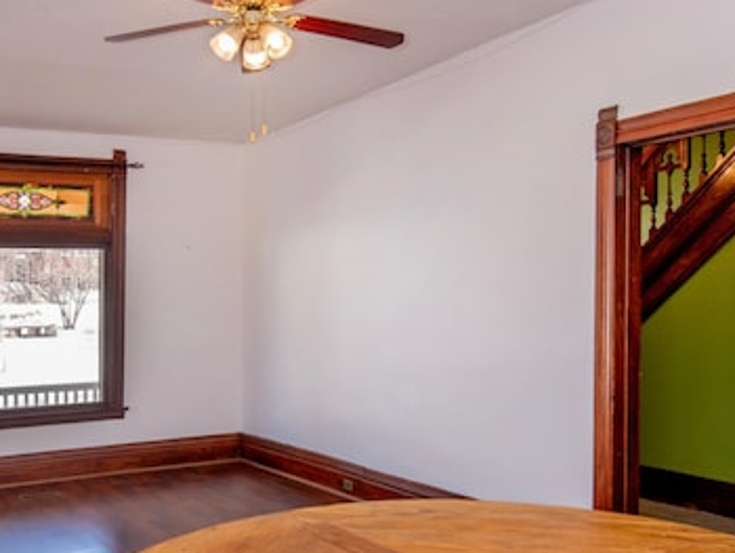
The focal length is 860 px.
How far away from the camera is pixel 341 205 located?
5509mm

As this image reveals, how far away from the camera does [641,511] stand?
4.88m

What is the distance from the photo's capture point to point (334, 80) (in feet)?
16.0

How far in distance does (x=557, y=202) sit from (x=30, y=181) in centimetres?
376

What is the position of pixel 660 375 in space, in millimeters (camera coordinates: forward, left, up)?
(5498, -1832, -625)

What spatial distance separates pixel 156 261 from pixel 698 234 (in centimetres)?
373

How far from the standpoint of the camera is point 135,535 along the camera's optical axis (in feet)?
15.1

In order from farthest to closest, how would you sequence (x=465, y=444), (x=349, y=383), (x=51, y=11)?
(x=349, y=383) → (x=465, y=444) → (x=51, y=11)

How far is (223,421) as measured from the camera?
666cm

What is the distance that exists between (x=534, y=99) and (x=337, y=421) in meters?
2.48

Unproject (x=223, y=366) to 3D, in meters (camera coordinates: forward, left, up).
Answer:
(6.68, 1.14, -0.71)

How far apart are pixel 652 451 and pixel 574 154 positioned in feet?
8.24

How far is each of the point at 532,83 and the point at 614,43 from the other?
0.49m

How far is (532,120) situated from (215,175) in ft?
10.7

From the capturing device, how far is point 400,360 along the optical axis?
492cm

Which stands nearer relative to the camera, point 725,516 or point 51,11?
point 51,11

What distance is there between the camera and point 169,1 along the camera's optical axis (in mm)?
3477

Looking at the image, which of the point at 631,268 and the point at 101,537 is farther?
the point at 101,537

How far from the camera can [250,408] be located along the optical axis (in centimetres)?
661

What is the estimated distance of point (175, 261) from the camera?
648 cm

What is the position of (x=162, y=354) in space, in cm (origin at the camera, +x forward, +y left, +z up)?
(641, 156, -59)

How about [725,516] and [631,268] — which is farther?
[725,516]

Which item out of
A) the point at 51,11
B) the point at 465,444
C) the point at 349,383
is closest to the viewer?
the point at 51,11
